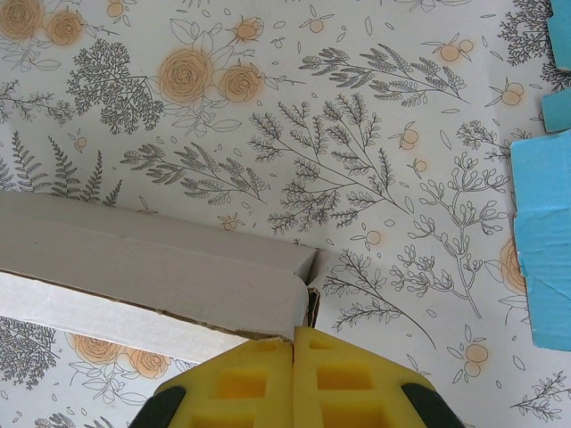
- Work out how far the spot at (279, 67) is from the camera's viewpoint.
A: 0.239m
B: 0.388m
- A
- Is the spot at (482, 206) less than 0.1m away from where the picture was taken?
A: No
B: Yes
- A
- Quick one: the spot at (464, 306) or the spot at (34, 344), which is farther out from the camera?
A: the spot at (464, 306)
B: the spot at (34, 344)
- B
